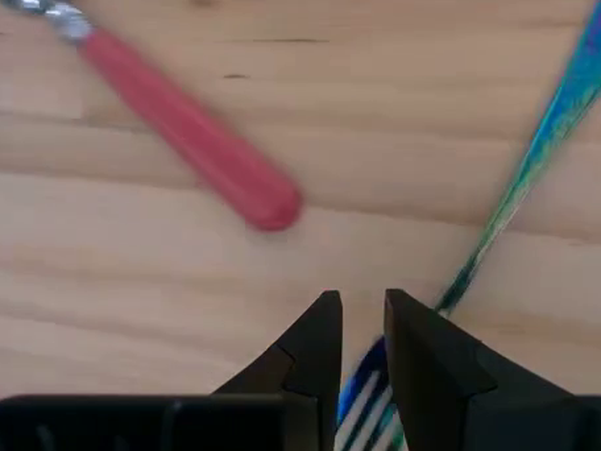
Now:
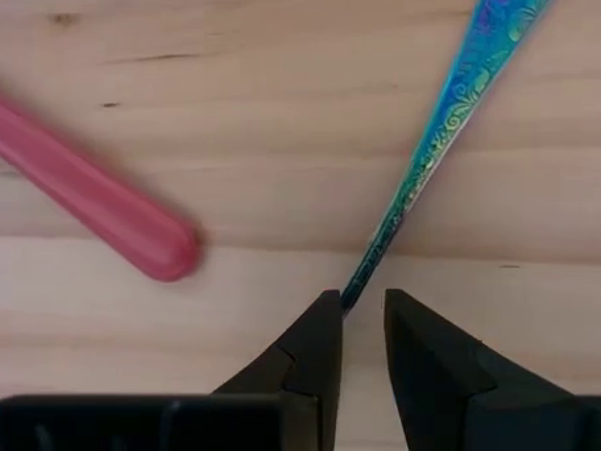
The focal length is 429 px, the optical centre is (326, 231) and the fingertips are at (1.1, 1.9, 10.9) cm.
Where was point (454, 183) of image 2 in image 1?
[559, 171]
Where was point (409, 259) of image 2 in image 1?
[511, 233]
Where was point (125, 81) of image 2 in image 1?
[253, 57]
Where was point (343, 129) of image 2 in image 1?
[454, 115]
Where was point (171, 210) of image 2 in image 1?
[279, 171]
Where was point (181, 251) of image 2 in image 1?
[283, 208]
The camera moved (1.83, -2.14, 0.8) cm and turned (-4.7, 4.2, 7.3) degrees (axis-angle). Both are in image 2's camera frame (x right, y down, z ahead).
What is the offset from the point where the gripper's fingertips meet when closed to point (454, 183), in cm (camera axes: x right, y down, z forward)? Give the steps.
In image 1: (559, 171)
Lens distortion: small
Without the rotation = (559, 171) rotated by (4.7, -4.2, -7.3) degrees = (512, 111)
Disparity in y = 111 - 183 = -72 px
Pixels from centre = 111 - 231 = -120 px
Depth = (focal length * move down - pixels from centre * move ahead) / disparity = (429 * (-2.14) - (-120) * 0.8) / (-72) = (-918.06 - (-96)) / (-72) = -822.06 / (-72) = 11.4 cm
Right of the camera = (x - centre x) * depth / focal length = (454 - 326) * 11.4 / 429 = 3.4 cm
Down from the camera = (y - centre y) * depth / focal length = (183 - 231) * 11.4 / 429 = -1.3 cm
From the fingertips = (right, down, depth) - fingertips = (3.4, -1.3, 11.4) - (1.1, 1.9, 10.9) = (2.3, -3.2, 0.5) cm
Between the fingers? no
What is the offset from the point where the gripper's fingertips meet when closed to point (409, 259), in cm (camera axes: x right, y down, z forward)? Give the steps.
In image 1: (511, 233)
Lens distortion: small
Without the rotation = (511, 233) rotated by (4.7, -4.2, -7.3) degrees = (472, 177)
Disparity in y = 177 - 259 = -82 px
Pixels from centre = 177 - 231 = -54 px
Depth = (focal length * move down - pixels from centre * move ahead) / disparity = (429 * (-2.14) - (-54) * 0.8) / (-82) = (-918.06 - (-43.2)) / (-82) = -874.86 / (-82) = 10.7 cm
Right of the camera = (x - centre x) * depth / focal length = (409 - 326) * 10.7 / 429 = 2.1 cm
Down from the camera = (y - centre y) * depth / focal length = (259 - 231) * 10.7 / 429 = 0.7 cm
From the fingertips = (right, down, depth) - fingertips = (2.1, 0.7, 10.7) - (1.1, 1.9, 10.9) = (1.0, -1.2, -0.2) cm
Between the fingers? maybe
